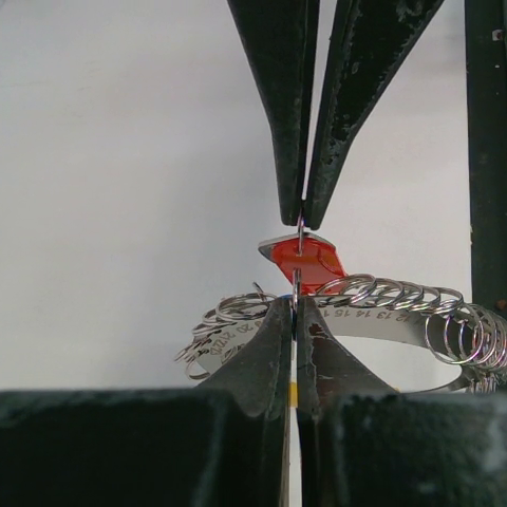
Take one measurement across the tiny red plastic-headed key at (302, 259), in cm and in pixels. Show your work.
True span ≈ 2.1 cm
Edge pixels: (290, 235), (318, 288)
Apparent span = √((318 - 290)² + (288 - 235)²) = 60 px
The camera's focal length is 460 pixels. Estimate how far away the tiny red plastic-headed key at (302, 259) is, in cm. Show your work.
Distance = focal length · true span / apparent span = 460 · 2.1 / 60 = 16.1 cm
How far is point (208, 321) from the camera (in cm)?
16.5
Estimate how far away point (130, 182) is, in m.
0.446
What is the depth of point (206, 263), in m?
0.375
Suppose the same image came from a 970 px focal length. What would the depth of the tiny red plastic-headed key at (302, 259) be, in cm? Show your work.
Distance = focal length · true span / apparent span = 970 · 2.1 / 60 = 34.0 cm
